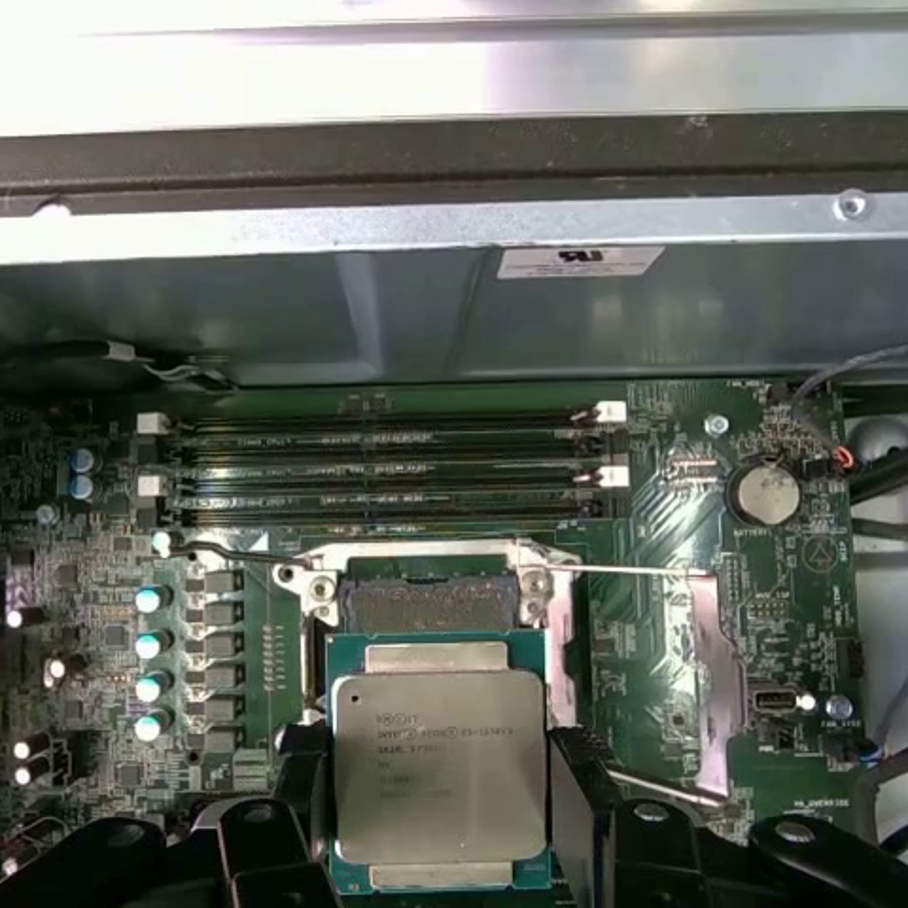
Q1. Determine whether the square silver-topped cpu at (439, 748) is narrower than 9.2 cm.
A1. yes

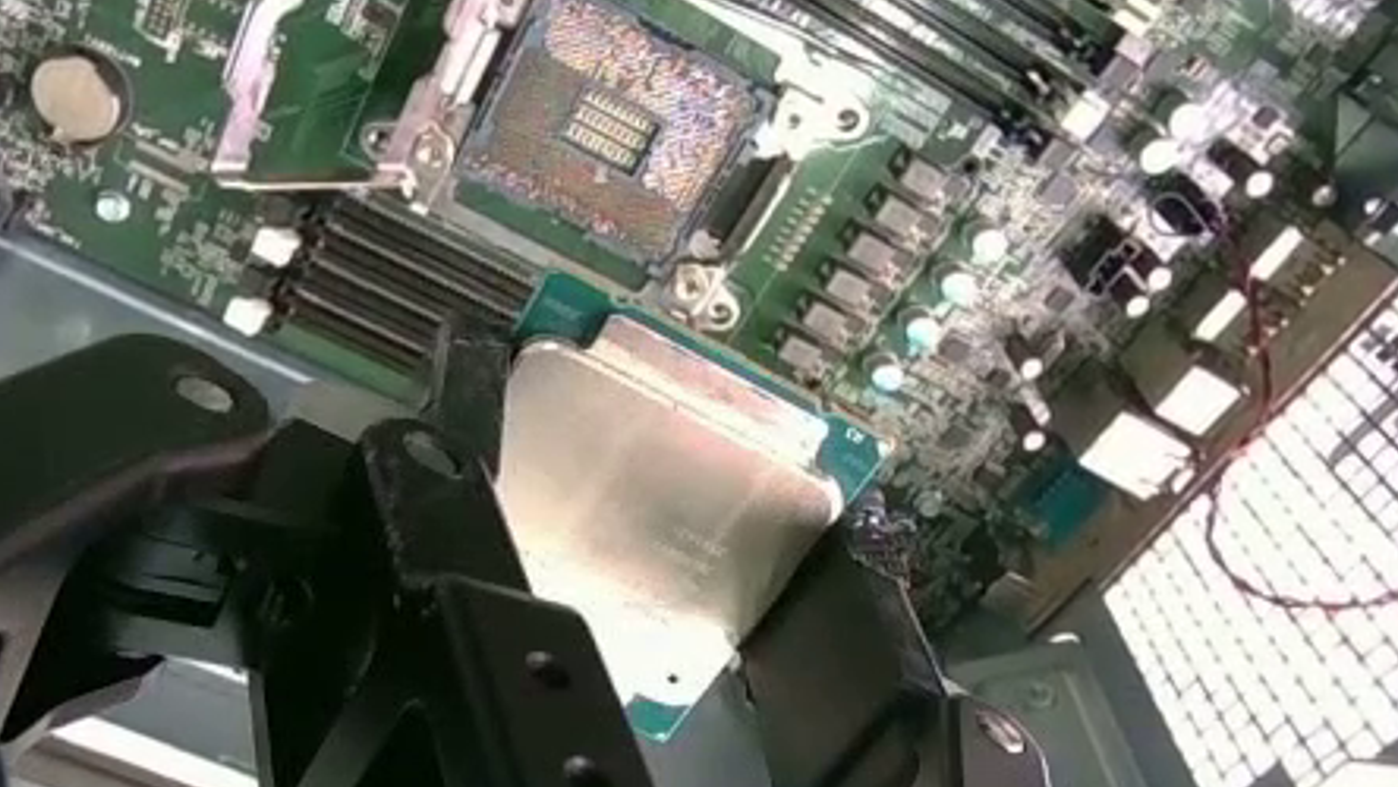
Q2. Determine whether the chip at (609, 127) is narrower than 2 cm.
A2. no

